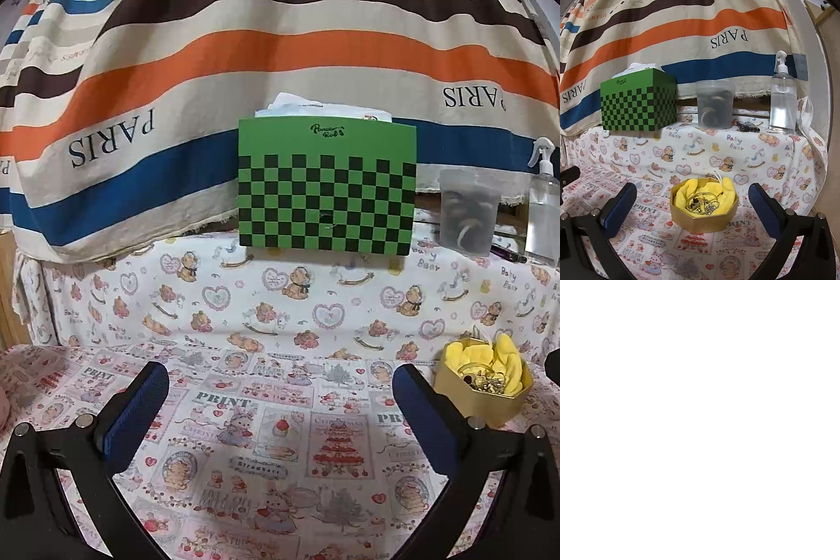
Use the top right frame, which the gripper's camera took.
the gold octagonal jewelry box at pixel (x=703, y=221) depth estimate ... 166 millimetres
the green checkered box at pixel (x=639, y=100) observed depth ... 247 millimetres
farthest of the surface at (x=679, y=52) and the surface at (x=679, y=222) ... The surface at (x=679, y=52)
depth to the surface at (x=670, y=145) ... 286 millimetres
sensor-to-surface at (x=714, y=72) distance ... 329 millimetres
3D dist the surface at (x=714, y=72) to the green checkered box at pixel (x=639, y=100) ... 212 millimetres
the surface at (x=630, y=115) distance from lens ... 260 millimetres
the surface at (x=788, y=56) distance from viewpoint ... 230 millimetres
